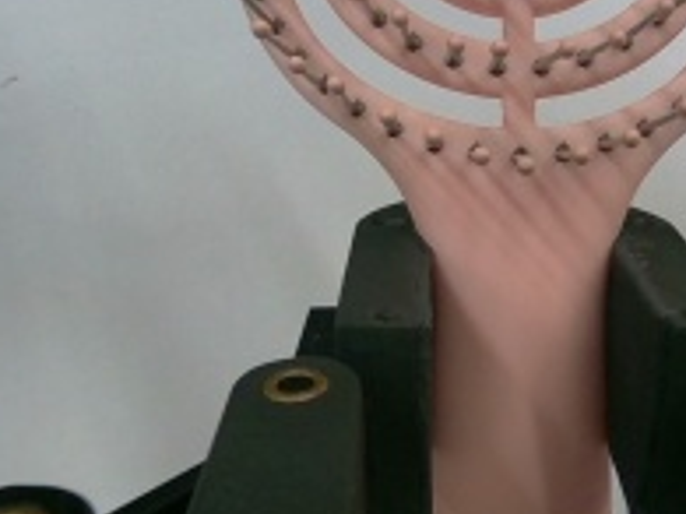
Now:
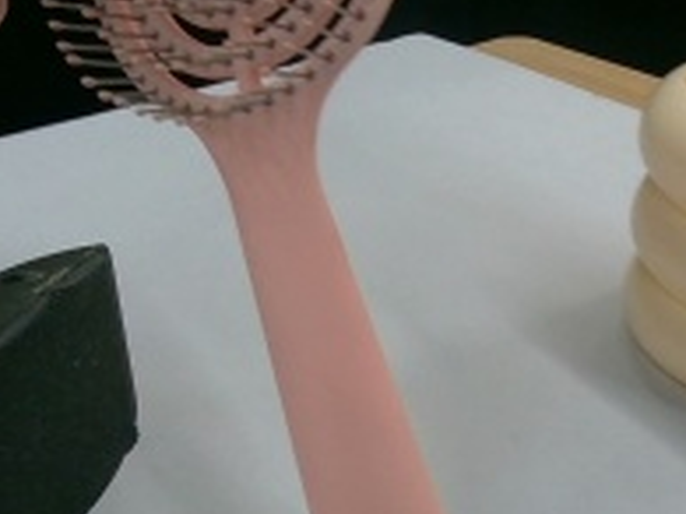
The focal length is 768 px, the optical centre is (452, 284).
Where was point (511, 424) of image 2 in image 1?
hidden
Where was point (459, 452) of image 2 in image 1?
hidden
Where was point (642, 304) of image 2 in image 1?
out of view
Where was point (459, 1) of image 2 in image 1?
out of view
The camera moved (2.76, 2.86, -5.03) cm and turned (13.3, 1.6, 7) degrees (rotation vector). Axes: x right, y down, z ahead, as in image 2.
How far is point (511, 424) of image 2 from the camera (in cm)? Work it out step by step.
In image 1: hidden, so can't triangulate
Estimated depth ≈ 26.2 cm
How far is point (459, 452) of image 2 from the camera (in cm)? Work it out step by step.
In image 1: hidden, so can't triangulate
Estimated depth ≈ 25.3 cm
